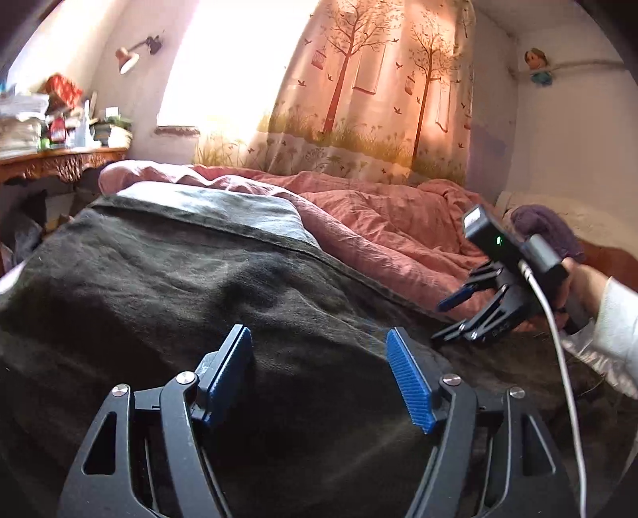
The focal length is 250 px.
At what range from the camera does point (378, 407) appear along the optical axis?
111mm

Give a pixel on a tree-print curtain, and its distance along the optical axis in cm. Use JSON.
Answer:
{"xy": [375, 92], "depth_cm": 95.7}

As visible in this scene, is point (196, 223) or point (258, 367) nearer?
point (258, 367)

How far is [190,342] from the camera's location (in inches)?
3.73

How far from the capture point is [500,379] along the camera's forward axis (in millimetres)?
233

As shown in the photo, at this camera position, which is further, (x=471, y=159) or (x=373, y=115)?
(x=471, y=159)

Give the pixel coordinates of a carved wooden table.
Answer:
(60, 161)

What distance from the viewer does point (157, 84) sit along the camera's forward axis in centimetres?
80.6

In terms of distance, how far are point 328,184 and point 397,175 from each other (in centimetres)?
53.5

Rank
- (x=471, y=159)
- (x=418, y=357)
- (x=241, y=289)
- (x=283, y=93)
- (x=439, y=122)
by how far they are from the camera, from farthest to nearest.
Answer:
(x=471, y=159)
(x=439, y=122)
(x=283, y=93)
(x=241, y=289)
(x=418, y=357)

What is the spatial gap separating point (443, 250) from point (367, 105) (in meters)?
0.802

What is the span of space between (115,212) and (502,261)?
35.2 cm

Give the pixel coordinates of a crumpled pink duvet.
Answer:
(391,223)

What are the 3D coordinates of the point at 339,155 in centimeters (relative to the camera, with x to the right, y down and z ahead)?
(10.7, -53.6, 110.2)

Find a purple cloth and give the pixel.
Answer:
(546, 227)

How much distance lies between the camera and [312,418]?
0.325 ft

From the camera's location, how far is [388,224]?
0.509m

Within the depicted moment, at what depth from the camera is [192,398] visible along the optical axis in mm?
63

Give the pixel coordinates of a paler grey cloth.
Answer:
(223,211)

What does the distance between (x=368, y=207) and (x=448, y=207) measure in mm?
391

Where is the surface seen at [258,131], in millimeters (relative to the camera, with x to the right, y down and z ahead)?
(-272, -617, 982)

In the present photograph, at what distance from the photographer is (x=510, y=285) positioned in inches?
7.32
